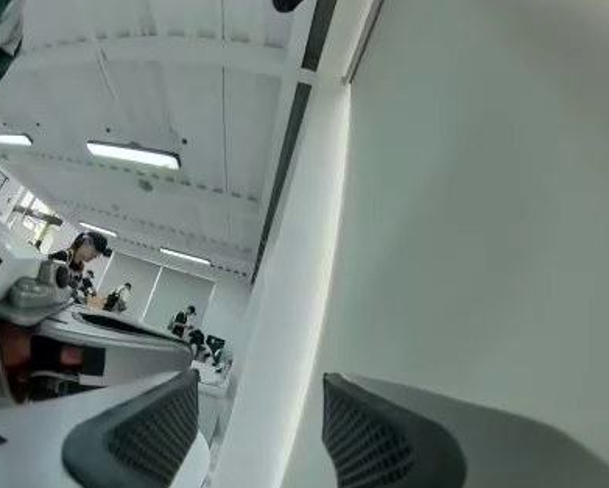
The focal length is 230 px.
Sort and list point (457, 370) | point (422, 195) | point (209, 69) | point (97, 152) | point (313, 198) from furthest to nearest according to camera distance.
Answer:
point (97, 152) → point (209, 69) → point (313, 198) → point (422, 195) → point (457, 370)

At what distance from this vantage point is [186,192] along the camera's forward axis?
267.3 centimetres

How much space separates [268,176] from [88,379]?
7.537 ft

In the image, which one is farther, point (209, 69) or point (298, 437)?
point (209, 69)

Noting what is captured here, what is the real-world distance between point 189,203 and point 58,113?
206.7 cm

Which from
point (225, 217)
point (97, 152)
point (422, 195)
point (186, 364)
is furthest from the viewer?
point (225, 217)

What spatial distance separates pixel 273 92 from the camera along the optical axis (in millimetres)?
1605

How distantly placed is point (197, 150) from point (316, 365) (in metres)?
2.373

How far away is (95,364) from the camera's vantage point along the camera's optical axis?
92 mm

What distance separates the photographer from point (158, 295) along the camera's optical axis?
454.4cm

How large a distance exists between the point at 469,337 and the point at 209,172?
8.994ft

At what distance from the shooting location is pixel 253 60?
4.070 ft

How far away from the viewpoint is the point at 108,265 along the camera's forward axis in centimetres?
445.0

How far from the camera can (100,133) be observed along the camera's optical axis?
6.309 feet

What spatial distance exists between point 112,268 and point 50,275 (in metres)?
6.176

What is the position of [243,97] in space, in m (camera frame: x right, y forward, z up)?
(-0.440, 1.661, 1.167)

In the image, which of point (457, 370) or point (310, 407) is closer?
point (457, 370)

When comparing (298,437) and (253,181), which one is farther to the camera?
(253,181)

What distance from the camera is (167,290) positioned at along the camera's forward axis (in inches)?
181.57

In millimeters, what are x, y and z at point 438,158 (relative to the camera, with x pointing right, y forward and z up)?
(209, 343, 131)

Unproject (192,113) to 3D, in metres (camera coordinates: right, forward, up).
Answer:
(-0.955, 1.801, 1.189)

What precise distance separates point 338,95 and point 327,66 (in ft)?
0.713

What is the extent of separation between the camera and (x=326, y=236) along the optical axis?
790mm
